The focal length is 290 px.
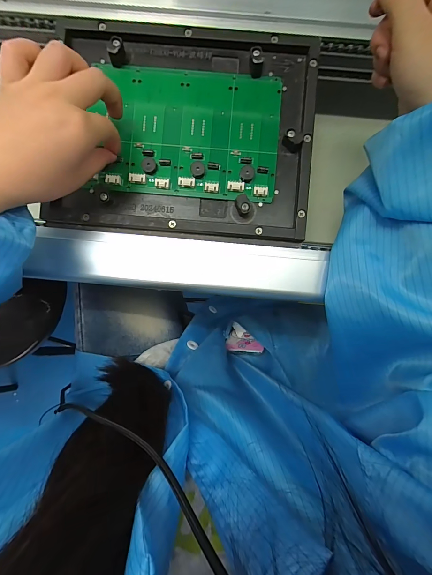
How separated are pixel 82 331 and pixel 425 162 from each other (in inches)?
18.34

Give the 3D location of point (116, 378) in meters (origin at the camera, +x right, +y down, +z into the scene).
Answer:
(-0.140, 0.128, 0.407)

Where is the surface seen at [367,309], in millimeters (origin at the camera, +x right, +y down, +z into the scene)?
(121, 18, 229)

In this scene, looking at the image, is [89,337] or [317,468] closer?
[317,468]

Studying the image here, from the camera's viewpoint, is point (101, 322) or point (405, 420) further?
point (101, 322)

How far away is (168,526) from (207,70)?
1.216 feet

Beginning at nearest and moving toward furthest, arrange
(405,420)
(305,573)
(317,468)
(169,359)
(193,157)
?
1. (305,573)
2. (405,420)
3. (317,468)
4. (193,157)
5. (169,359)

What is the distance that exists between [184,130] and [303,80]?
0.12m

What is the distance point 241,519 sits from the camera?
184 millimetres

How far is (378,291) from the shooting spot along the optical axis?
0.729 feet

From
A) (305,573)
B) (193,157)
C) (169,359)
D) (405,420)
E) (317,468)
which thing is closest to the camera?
(305,573)

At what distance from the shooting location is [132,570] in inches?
5.63

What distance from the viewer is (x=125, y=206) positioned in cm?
27.3

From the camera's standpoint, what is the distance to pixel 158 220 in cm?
26.3

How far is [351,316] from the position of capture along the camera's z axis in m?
0.24

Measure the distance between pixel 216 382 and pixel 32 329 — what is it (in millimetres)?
352

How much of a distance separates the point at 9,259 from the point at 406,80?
0.30 m

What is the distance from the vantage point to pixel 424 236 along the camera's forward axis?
21.4cm

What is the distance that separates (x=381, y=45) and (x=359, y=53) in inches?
3.35

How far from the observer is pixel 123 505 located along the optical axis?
0.17m

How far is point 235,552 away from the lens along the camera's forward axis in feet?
0.56

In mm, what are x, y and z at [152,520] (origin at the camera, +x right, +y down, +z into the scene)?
(-38, 138, 170)
